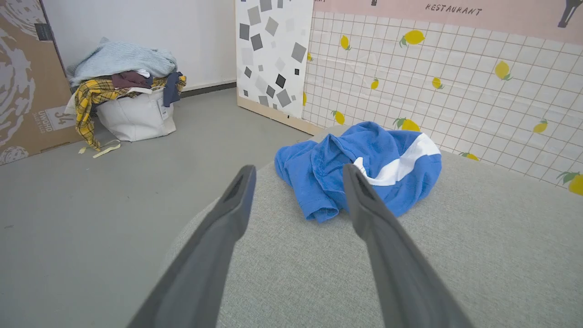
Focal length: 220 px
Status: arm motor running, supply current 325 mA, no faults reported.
Is it the garment seen at (332,168) or the white laundry bag seen at (132,113) that's closer to the camera?
the garment
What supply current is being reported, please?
It is 325 mA.
What's the distance between pixel (294,66) and pixel (426,46)?
approx. 0.612 m
What's the length of the vector from the garment seen at (332,168) to pixel (265,284)?
approx. 0.173 m
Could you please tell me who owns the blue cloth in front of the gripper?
I'm sorry, but the photo can't show who owns the blue cloth.
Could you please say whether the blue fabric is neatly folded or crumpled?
The blue fabric is crumpled.
How far off is the white laundry bag seen at (132,113) from pixel (256,11)?
approx. 0.819 m
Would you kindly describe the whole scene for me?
A two-fingered gripper faces a blue and white piece of fabric lying on a grey surface. Behind it are a panel with grey squares and a tiled wall decorated with lemons, beneath a pink band. On the left, a white bag piled with clothes stands on the grey floor near a brown printed panel.
